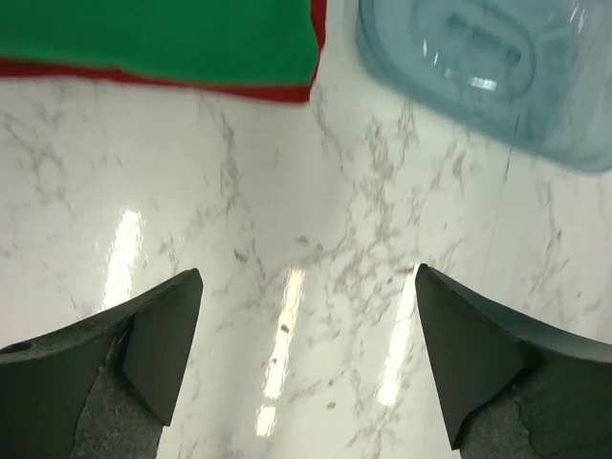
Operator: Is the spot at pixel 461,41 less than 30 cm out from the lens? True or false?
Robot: False
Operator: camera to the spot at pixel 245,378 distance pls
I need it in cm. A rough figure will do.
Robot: Around 37 cm
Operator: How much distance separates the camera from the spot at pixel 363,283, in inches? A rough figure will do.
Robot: Around 16 in
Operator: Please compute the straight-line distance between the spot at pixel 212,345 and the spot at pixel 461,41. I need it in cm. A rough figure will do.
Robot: Around 42 cm
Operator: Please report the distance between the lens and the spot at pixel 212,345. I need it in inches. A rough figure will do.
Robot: Around 14 in
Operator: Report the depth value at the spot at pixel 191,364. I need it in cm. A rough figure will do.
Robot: Around 35 cm
